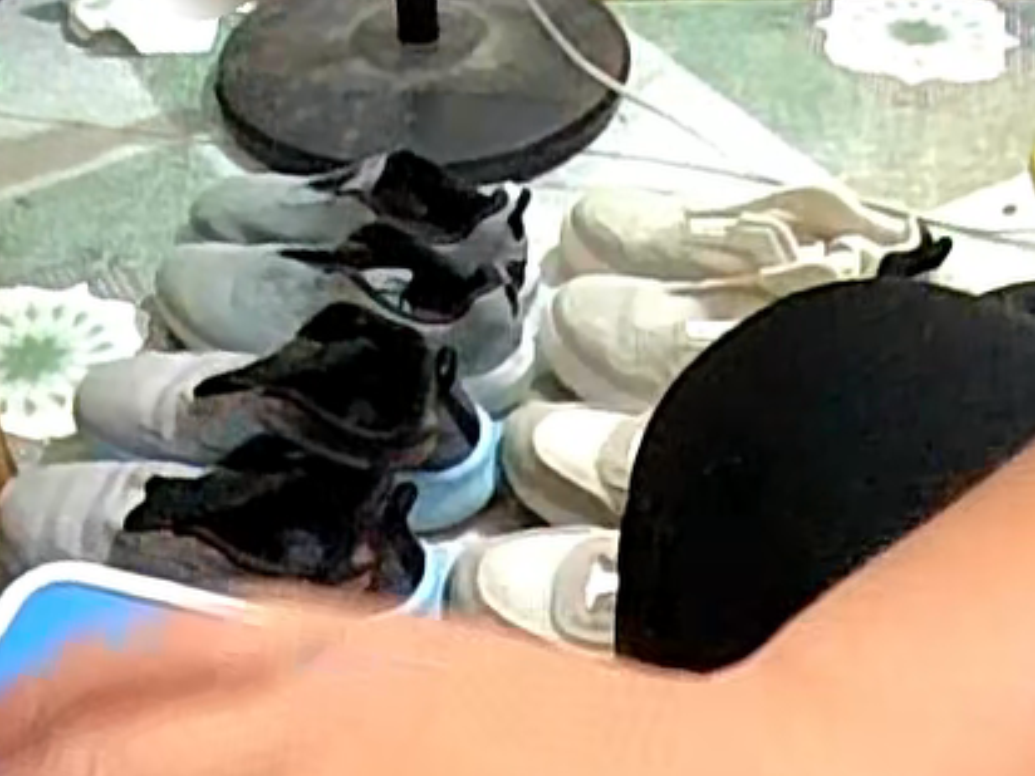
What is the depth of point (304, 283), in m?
1.02
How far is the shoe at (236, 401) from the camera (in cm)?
95.5
